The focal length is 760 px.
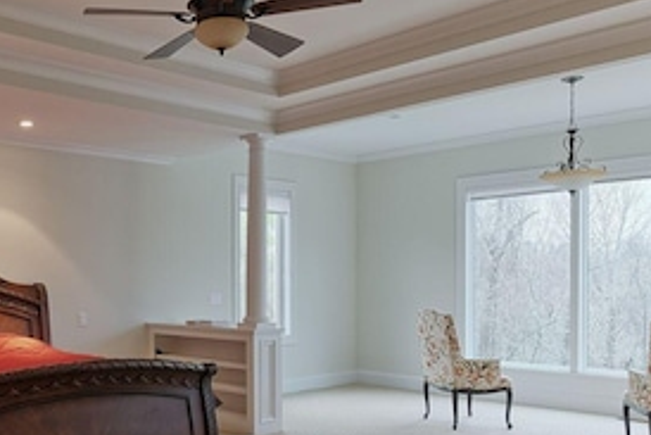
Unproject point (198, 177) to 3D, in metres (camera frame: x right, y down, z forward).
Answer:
(-1.27, -0.40, 7.47)

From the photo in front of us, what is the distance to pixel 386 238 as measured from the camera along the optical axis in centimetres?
905

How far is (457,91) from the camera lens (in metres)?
5.37

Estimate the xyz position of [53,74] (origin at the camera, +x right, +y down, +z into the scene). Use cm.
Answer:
(-171, -91, 465)

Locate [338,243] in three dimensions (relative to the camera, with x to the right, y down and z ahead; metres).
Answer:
(0.11, 0.32, 9.03)

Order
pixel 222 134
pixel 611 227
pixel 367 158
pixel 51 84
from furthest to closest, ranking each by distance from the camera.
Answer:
pixel 367 158, pixel 611 227, pixel 222 134, pixel 51 84

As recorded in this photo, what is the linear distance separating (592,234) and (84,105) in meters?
5.03

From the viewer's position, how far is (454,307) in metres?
8.48

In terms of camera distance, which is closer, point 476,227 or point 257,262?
point 257,262

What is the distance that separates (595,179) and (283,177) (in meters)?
3.03

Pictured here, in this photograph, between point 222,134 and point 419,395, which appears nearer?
point 222,134

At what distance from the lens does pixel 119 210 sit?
22.1 ft

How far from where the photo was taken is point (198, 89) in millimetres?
5424

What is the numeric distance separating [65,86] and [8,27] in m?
0.69

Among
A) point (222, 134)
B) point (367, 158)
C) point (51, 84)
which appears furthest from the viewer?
point (367, 158)

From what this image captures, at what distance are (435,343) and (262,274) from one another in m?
1.64

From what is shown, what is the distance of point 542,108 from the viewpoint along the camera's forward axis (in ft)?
23.3

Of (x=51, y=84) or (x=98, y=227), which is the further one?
(x=98, y=227)

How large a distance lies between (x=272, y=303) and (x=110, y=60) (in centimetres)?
401

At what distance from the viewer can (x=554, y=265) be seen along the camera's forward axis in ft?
26.3

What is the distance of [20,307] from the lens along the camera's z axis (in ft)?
18.9

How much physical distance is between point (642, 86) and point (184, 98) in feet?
11.4

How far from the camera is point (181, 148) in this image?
6642 mm
